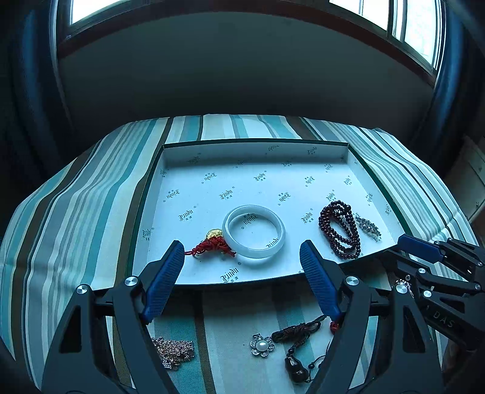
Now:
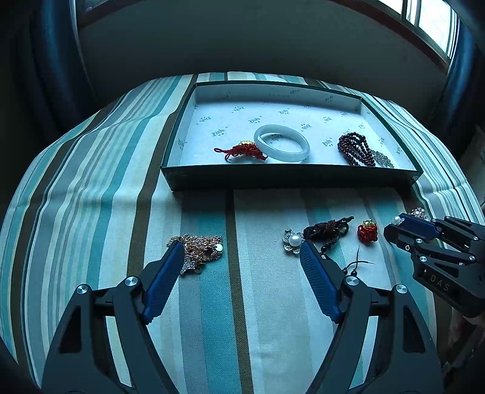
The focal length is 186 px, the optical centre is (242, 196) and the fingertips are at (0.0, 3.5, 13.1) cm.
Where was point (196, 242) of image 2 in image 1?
[170, 348]
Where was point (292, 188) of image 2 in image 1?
[264, 288]
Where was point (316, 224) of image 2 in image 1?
[285, 328]
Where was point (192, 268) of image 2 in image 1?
[169, 367]
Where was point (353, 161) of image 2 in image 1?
[334, 241]
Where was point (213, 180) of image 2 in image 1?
[179, 290]
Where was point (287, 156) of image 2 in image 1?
[257, 253]
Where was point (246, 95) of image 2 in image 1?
[218, 156]
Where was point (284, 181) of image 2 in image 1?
[252, 287]
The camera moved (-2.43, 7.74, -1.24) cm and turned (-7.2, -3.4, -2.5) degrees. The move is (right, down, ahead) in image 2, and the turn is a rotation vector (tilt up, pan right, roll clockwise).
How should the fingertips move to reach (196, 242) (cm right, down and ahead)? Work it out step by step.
Match in image 1: (170, 348)
Lens distortion: too large to triangulate
Depth ≈ 14.6 cm
Right of the camera ≈ -3.7 cm
Down from the camera ≈ 3.8 cm
Offset = (right, down, depth) - fingertips = (-3.7, 3.8, 14.6) - (0.0, 3.5, 13.1) = (-3.7, 0.3, 1.5) cm
Would the fingertips close on that exact spot? maybe
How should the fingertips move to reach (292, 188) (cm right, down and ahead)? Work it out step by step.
Match in image 1: (264, 288)
Lens distortion: too large to triangulate
Depth ≈ 18.5 cm
Right of the camera = (x - centre x) · depth / focal length = (292 - 242) · 18.5 / 186 = 5.0 cm
Down from the camera = (y - centre y) · depth / focal length = (188 - 196) · 18.5 / 186 = -0.8 cm
Offset = (right, down, depth) - fingertips = (5.0, -0.8, 18.5) - (0.0, 3.5, 13.1) = (5.0, -4.3, 5.4) cm
Would the fingertips close on that exact spot? no
